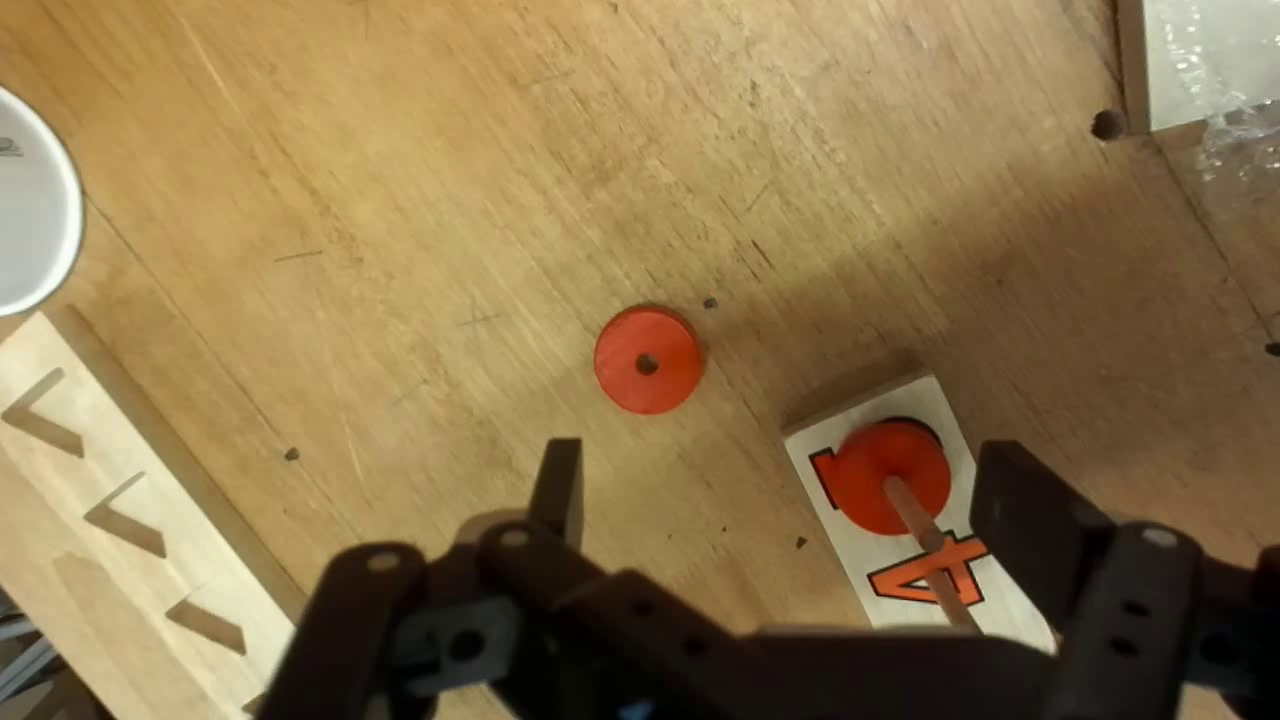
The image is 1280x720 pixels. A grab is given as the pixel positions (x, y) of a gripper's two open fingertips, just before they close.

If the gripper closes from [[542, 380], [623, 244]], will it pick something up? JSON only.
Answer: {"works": false, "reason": "misses"}

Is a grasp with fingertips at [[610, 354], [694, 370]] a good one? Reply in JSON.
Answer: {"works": false, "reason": "too_narrow"}

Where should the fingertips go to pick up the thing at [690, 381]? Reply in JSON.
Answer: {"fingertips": [[576, 315], [728, 397]]}

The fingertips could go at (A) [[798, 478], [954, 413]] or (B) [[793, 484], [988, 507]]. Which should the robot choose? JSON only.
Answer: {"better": "B", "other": "slips"}

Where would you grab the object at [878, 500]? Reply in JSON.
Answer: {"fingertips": [[771, 498], [1018, 492]]}

